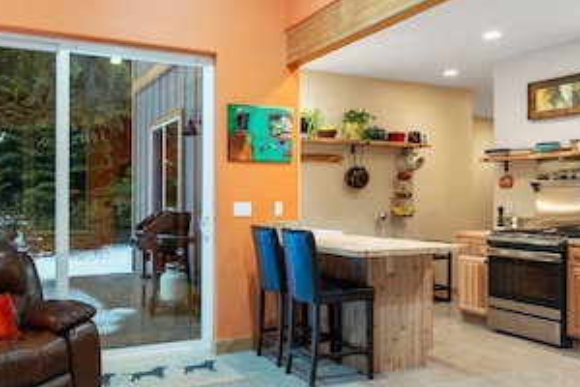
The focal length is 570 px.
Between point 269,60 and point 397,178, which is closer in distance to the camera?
point 269,60

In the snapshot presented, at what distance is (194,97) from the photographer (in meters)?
4.73

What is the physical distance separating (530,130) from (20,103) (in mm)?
4702

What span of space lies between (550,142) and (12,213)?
15.7 ft

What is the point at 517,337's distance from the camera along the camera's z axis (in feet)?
16.8

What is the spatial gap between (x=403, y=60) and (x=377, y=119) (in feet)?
3.38

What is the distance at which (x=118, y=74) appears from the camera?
4.39 meters

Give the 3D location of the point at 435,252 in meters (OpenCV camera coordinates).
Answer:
(1.02, 0.41, 3.97)

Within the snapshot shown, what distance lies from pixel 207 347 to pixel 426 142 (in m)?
3.84

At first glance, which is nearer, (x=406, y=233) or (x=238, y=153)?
(x=238, y=153)

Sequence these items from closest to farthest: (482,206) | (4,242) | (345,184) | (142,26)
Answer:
1. (4,242)
2. (142,26)
3. (345,184)
4. (482,206)

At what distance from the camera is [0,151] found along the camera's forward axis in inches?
156

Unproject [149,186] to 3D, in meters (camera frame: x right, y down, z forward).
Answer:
(-1.14, -0.05, 4.57)

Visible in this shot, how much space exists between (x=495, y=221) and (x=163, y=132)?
145 inches

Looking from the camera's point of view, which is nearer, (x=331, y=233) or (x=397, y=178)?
(x=331, y=233)

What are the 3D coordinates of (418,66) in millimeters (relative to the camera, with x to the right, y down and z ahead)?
(1390, -1376, 6178)

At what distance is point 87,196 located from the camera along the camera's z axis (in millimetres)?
4227

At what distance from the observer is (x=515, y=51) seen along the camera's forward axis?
5.68 meters

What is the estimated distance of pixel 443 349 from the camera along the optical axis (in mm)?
4681

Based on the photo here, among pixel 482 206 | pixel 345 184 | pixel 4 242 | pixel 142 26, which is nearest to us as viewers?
pixel 4 242

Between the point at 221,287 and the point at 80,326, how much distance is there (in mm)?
1645

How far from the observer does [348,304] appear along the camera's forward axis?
4.32 meters

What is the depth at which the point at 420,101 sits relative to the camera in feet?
23.3
